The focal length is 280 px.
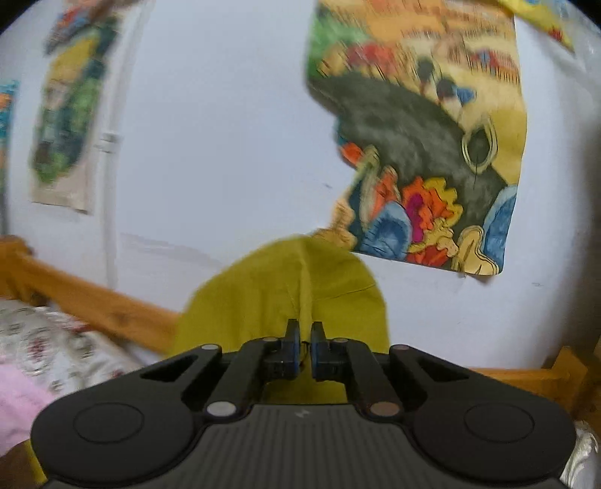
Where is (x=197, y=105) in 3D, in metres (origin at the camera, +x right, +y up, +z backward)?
(-0.137, 0.200, -0.294)

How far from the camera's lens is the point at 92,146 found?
0.330 metres

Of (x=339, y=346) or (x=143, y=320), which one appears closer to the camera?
(x=339, y=346)

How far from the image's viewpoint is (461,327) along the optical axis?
0.323 m

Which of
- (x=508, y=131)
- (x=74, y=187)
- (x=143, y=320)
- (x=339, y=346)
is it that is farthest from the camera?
(x=74, y=187)

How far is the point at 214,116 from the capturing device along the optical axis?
296mm

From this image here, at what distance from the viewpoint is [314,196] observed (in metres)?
0.308

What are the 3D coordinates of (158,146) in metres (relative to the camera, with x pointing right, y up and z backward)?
(-0.200, 0.158, -0.317)

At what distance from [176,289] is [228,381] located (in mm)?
348

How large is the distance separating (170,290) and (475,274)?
0.420m

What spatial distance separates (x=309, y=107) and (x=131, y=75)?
0.291 meters

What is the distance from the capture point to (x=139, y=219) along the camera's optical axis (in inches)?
13.91

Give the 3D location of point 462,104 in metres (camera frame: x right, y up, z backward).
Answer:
(0.180, 0.182, -0.244)

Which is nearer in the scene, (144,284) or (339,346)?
(339,346)

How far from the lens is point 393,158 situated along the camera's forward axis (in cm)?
28.1

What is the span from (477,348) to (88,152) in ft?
2.232

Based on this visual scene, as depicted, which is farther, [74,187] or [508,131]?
[74,187]

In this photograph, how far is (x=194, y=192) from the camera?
1.079ft

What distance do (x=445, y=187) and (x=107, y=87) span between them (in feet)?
1.710

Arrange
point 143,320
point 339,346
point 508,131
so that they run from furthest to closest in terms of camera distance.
point 143,320 → point 508,131 → point 339,346

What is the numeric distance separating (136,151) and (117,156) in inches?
1.79

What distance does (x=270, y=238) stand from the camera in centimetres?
33.0

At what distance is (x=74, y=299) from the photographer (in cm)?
33.0
